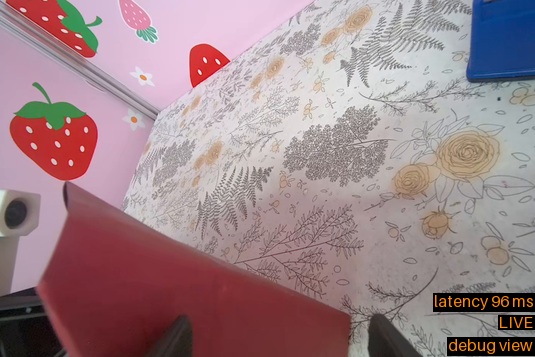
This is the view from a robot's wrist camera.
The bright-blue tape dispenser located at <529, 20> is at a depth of 15.5 centimeters.
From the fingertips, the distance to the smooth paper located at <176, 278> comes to 4.2 centimeters.
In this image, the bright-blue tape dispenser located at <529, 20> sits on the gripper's right.
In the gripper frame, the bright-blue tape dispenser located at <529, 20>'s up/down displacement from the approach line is 10.0 centimeters up.
